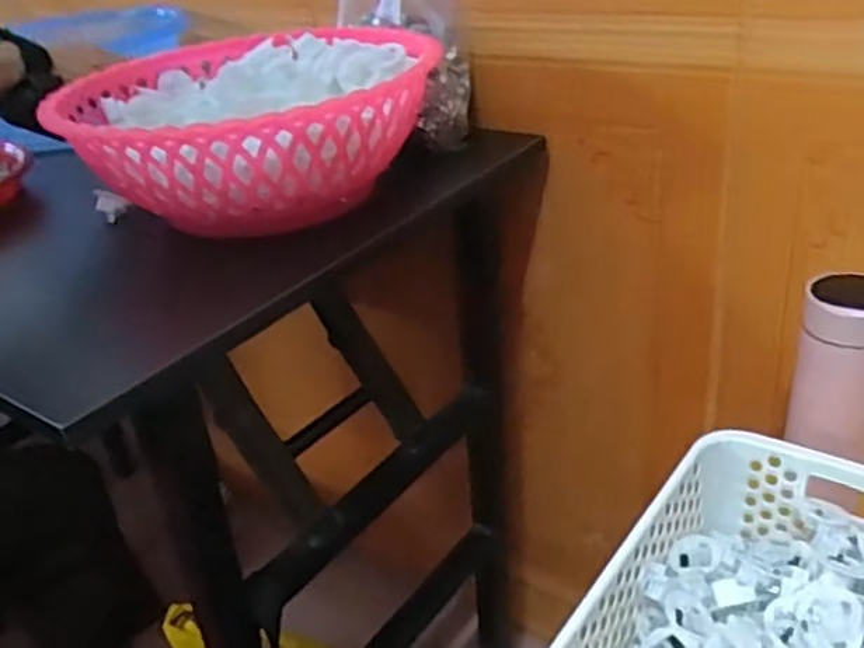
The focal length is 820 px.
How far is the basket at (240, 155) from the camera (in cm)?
69.2
